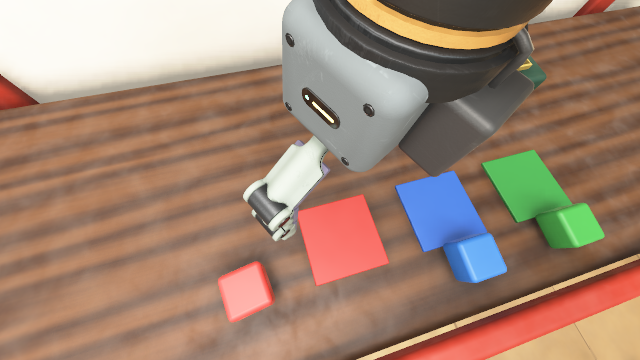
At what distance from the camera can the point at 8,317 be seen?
11.55 inches

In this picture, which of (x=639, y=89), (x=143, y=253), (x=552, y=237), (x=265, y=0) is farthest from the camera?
(x=639, y=89)

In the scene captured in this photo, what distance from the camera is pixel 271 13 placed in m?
0.418

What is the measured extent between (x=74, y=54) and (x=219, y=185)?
0.297 metres

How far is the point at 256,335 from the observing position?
300mm

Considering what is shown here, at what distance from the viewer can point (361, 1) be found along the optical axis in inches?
2.51

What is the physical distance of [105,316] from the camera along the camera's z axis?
29.9 centimetres

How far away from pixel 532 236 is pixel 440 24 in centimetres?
42.8

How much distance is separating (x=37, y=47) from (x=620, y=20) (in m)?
1.123

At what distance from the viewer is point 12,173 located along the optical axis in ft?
1.188

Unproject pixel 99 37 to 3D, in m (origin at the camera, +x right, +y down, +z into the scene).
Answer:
(-0.321, -0.207, 0.378)

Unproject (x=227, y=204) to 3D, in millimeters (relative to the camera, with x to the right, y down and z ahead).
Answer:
(-129, 34, 362)

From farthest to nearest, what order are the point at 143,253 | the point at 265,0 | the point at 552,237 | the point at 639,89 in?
the point at 639,89 → the point at 265,0 → the point at 552,237 → the point at 143,253

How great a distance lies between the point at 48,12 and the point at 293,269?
45.8cm

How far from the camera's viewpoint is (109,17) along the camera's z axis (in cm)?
36.0

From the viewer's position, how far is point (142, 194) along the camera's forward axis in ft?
1.184

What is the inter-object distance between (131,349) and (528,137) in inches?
25.13

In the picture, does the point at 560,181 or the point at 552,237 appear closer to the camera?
the point at 552,237

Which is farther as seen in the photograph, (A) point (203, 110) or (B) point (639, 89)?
(B) point (639, 89)

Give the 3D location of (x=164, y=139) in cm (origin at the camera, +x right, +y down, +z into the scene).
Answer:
(-23.8, -6.2, 39.8)

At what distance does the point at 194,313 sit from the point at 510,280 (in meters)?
0.401

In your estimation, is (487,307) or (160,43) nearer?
(487,307)

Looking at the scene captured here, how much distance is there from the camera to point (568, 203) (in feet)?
1.271
